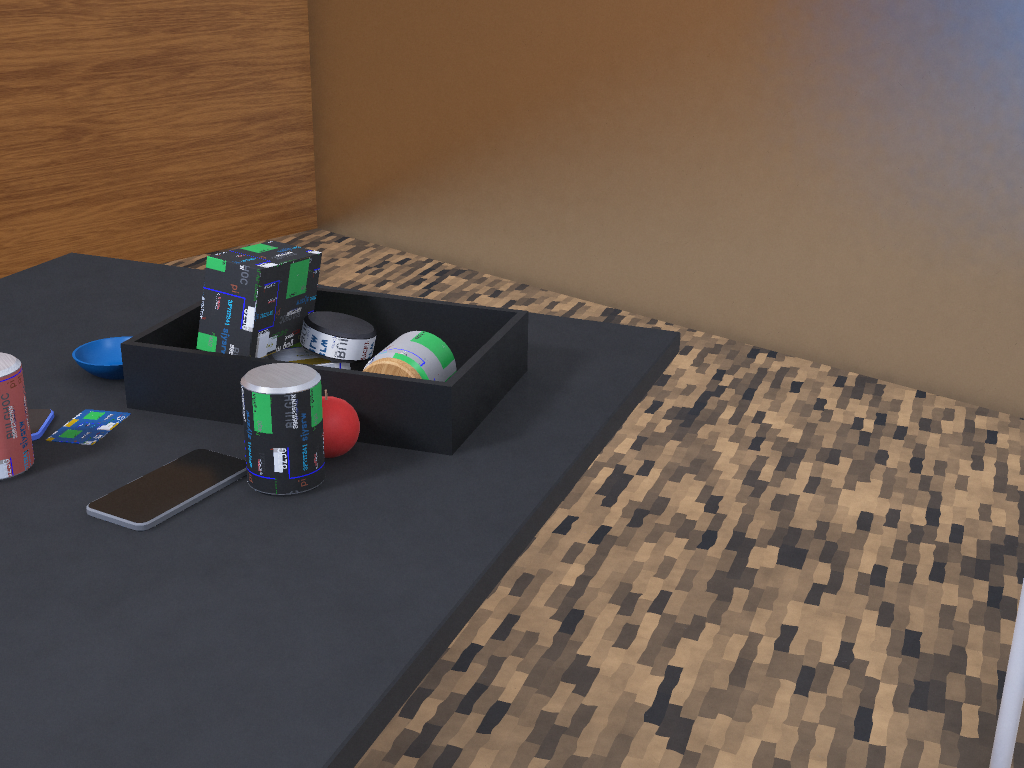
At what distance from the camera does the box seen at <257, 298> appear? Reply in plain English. The distance between the lens and the box seen at <257, 298> is 4.4 ft.
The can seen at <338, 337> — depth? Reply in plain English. From the lens, the can seen at <338, 337> is about 4.7 ft away.
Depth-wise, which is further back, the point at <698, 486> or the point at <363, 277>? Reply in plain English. As for the point at <698, 486> and the point at <363, 277>, the farther away is the point at <363, 277>.
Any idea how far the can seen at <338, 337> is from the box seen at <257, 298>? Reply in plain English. The can seen at <338, 337> and the box seen at <257, 298> sit about 0.4 ft from each other.
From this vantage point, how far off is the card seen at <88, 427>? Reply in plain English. The card seen at <88, 427> lies at roughly 4.4 ft from the camera.
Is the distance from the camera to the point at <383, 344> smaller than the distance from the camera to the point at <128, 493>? no
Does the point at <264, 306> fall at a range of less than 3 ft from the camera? no
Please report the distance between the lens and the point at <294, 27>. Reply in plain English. The z-distance from the camera to the point at <294, 27> is 15.3 ft.
